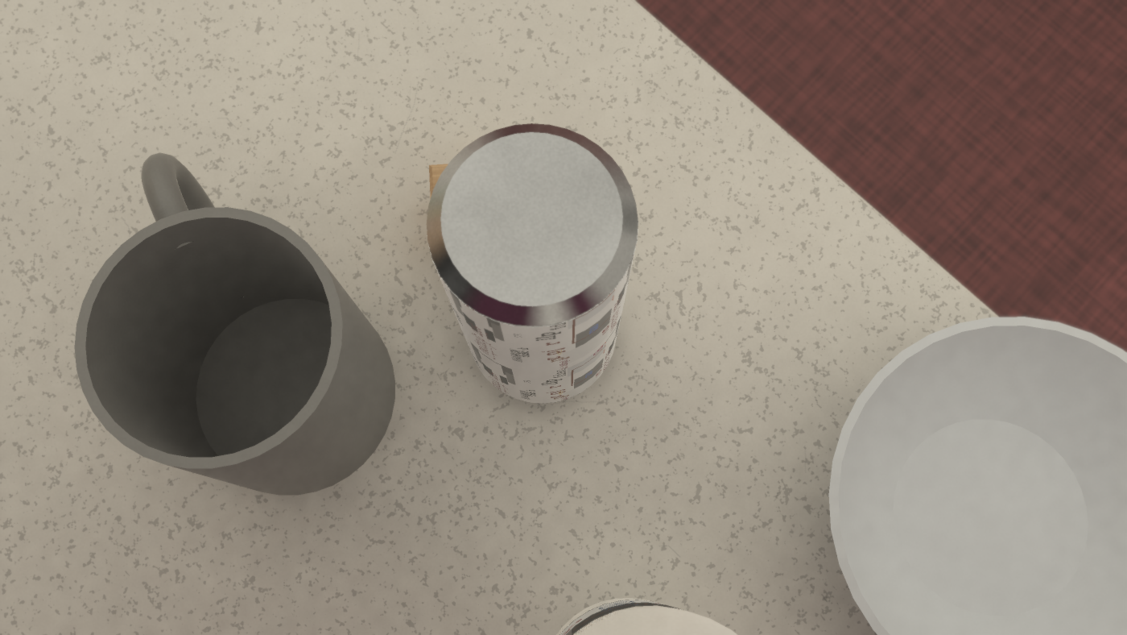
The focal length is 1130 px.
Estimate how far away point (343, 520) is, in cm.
39.5
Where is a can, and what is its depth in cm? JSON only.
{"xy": [535, 256], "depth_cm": 27.7}
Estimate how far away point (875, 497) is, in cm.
38.7
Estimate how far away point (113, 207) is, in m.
0.421
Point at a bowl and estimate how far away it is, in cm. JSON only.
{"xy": [988, 484], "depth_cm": 39.4}
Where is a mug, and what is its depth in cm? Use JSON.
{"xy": [230, 347], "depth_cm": 40.5}
